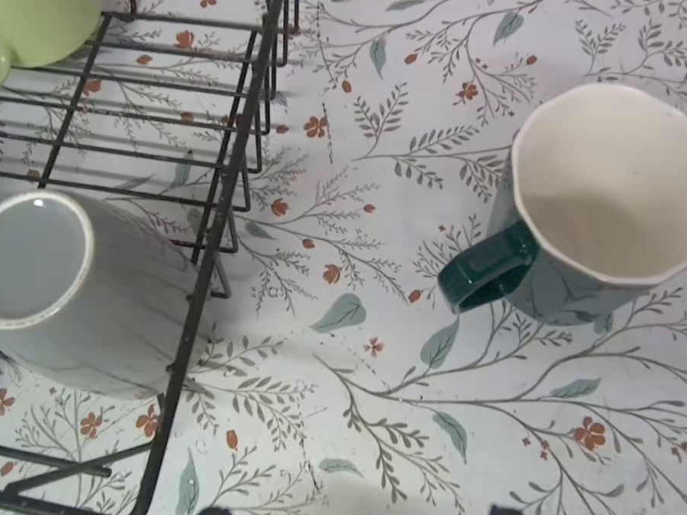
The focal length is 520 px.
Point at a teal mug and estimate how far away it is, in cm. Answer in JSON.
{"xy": [588, 188], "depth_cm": 23.1}
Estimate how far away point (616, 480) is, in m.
0.270
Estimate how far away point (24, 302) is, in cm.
19.1
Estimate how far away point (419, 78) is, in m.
0.363
